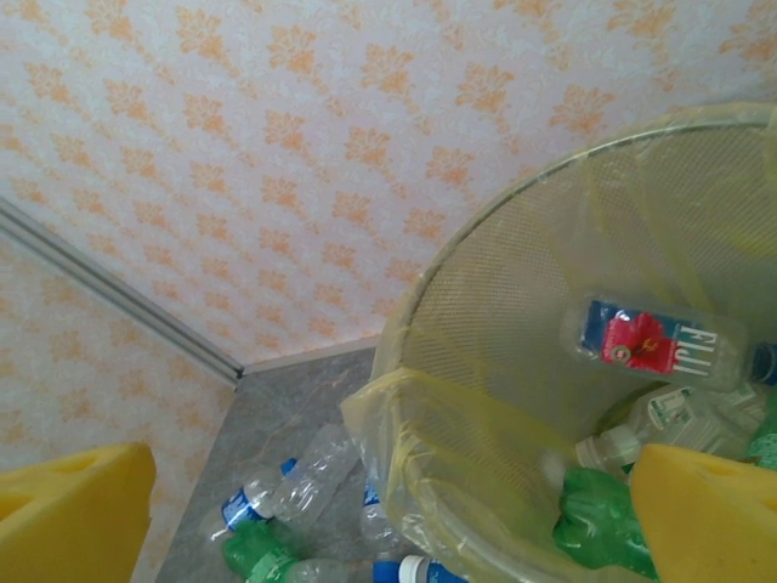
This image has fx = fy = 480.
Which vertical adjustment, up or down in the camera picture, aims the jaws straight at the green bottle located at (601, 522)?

down

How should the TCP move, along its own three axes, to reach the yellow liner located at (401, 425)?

right by 0.004 m; down by 0.102 m; forward by 0.124 m

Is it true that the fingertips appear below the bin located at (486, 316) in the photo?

yes

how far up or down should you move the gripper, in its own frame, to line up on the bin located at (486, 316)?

down by 0.097 m

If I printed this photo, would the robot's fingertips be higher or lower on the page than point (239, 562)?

higher

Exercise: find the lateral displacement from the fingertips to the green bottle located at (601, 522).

right by 0.129 m

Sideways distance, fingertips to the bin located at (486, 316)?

right by 0.067 m

